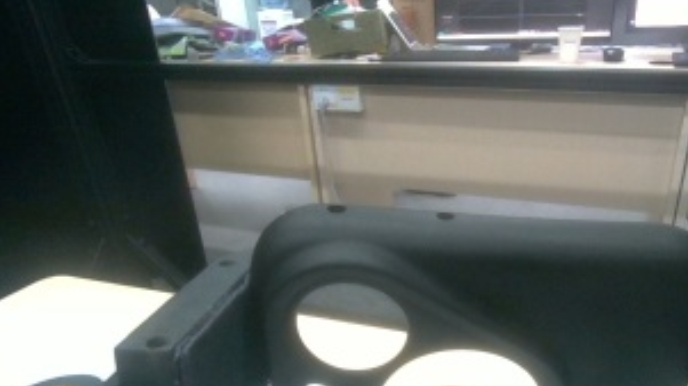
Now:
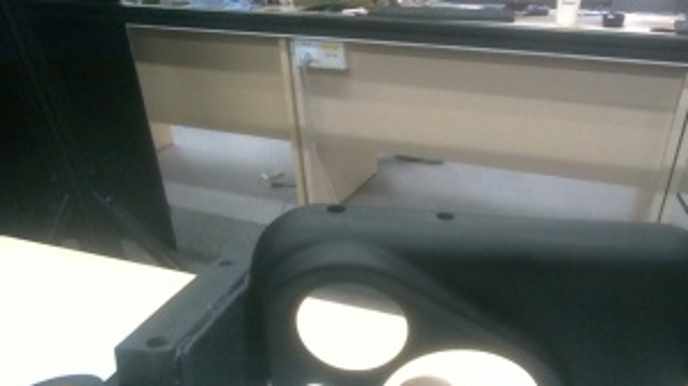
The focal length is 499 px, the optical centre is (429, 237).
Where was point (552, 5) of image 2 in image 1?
[554, 43]
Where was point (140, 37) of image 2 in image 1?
[172, 90]
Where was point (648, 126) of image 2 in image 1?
[652, 153]
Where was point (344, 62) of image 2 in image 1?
[359, 105]
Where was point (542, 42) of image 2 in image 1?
[547, 78]
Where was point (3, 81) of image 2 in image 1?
[49, 135]
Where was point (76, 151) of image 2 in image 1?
[112, 197]
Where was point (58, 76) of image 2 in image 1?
[97, 129]
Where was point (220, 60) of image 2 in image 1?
[243, 107]
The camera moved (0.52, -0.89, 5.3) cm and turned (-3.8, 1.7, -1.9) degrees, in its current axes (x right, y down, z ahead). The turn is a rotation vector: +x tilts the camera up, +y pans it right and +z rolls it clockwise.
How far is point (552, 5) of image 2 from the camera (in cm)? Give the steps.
Match in image 1: (554, 43)
Lens distortion: small
With the camera's turn undone = (554, 43) rotated by (3.8, -1.7, 1.9) degrees = (549, 10)
Parallax in y = 10 - 5 = 5 px, too small to triangulate
Depth by eye ≈ 160.8 cm
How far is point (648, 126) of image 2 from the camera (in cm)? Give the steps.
Match in image 1: (652, 153)
Lens distortion: small
With the camera's turn undone = (652, 153) rotated by (3.8, -1.7, 1.9) degrees = (640, 127)
Parallax in x = 640 - 648 = -8 px, too small to triangulate
Depth by eye ≈ 139.3 cm
